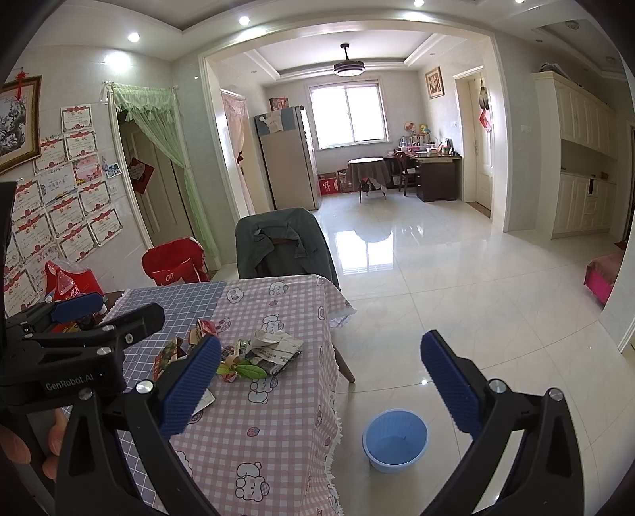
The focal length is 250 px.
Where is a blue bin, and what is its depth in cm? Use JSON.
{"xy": [395, 438], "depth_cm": 83.2}
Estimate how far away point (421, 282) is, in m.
1.88
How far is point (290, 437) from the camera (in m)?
0.36
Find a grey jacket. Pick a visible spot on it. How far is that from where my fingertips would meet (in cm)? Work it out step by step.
Where the fingertips would meet: pixel (322, 333), depth ~ 12.9 cm
Grey jacket: pixel (261, 253), depth ~ 145.6 cm
Ahead = object depth - fingertip depth = 145.6 - 12.9 = 132.7 cm
Right of the fingertips ~ -35.8 cm
Down from the fingertips ~ -11.6 cm
Straight-line distance = sqrt(ahead**2 + right**2 + down**2) = sqrt(132.7**2 + (-35.8)**2 + (-11.6)**2) = 137.9 cm
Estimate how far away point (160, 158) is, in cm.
199.8
